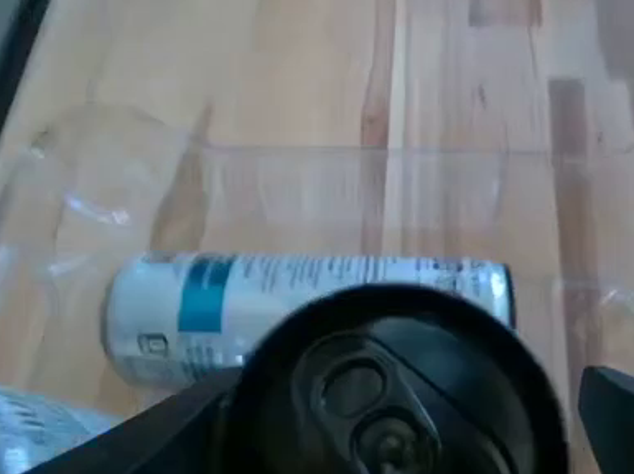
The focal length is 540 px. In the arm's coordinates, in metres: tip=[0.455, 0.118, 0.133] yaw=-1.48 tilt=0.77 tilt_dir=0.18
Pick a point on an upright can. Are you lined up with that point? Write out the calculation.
Upright can: at (394, 436)
Spot straight below the gripper: (422, 387)
Offset right in the picture: about -0.004 m
Offset up in the picture: about -0.014 m
Picture right, in the arm's axes = (cos(yaw), sin(yaw)) = (cos(-1.48), sin(-1.48)) = (0.091, -0.996)
Picture up, in the arm's axes = (-sin(yaw), cos(yaw)) = (0.996, 0.091)
Move = offset right * picture right + offset up * picture up = -0.004 * (0.091, -0.996) + (-0.014) * (0.996, 0.091) = (-0.014, 0.003) m
Goal = tip + move = (0.455, 0.118) + (-0.014, 0.003) = (0.441, 0.121) m
Distance to move = sqrt((-0.014)^2 + 0.003^2) = 0.014 m
Lined up (within 0.02 m)? 0.014 < 0.02, so yes
